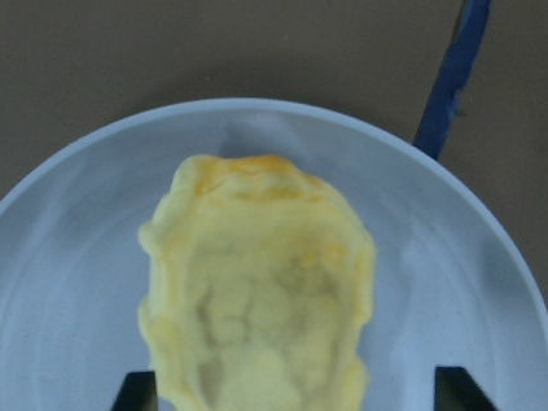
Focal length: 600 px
<question>Checking: how far is the spot at pixel [48, 183] from my camera right now (centimetres)? Just the number.</question>
<answer>18.0</answer>
<question>From the camera, how far is the spot at pixel [437, 17] (centimetres)? Just the number.</question>
<answer>19.9</answer>
<question>Do you think the spot at pixel [112, 187] or the spot at pixel [215, 344] is closer to the camera?</question>
<answer>spot at pixel [215, 344]</answer>
<question>Would you say the spot at pixel [416, 296] lies more than 15 cm from where the camera is? (yes/no)</question>
<answer>yes</answer>
<question>What's the camera's distance to the spot at pixel [495, 3] (centimetres)? Just the number.</question>
<answer>19.8</answer>
<question>Give me the depth of the spot at pixel [439, 193]. I need it in centimetres. Just the number.</question>
<answer>18.5</answer>
<question>Judging from the image, how far is the spot at pixel [439, 193] from the spot at pixel [48, 183] (centimetres)? Just the number.</question>
<answer>11.9</answer>
